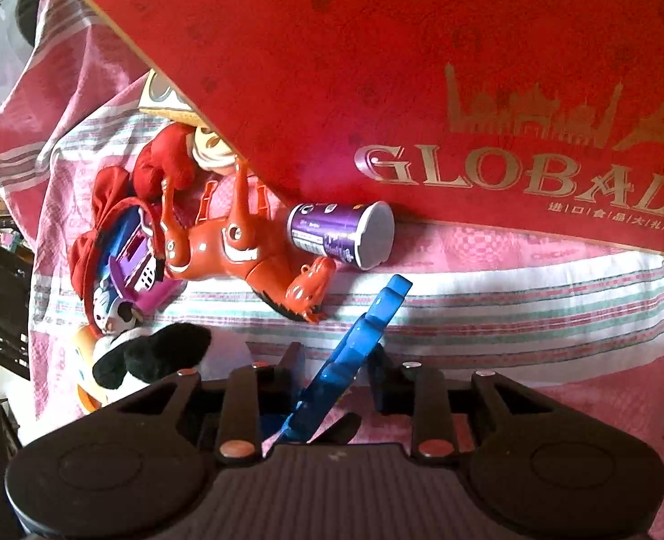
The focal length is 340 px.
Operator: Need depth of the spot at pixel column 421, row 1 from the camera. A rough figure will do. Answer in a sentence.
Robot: The range from the camera to the spot at pixel column 421, row 1 is 85 mm.
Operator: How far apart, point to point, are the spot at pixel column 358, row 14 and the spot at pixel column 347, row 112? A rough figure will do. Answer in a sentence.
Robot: The 3D distance between the spot at pixel column 358, row 14 and the spot at pixel column 347, row 112 comes to 60 mm.
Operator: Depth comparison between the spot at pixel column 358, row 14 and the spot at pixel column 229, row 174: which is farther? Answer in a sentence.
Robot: Seen from the camera, of the spot at pixel column 358, row 14 and the spot at pixel column 229, row 174 the further one is the spot at pixel column 229, row 174.
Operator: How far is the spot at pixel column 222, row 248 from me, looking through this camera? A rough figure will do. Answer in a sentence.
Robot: The camera is separated from the spot at pixel column 222, row 248 by 248 mm.
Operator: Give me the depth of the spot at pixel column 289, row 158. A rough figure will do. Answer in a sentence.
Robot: Measured from the camera, the spot at pixel column 289, row 158 is 208 mm away.
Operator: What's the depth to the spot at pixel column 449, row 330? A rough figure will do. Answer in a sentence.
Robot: The depth of the spot at pixel column 449, row 330 is 218 mm.
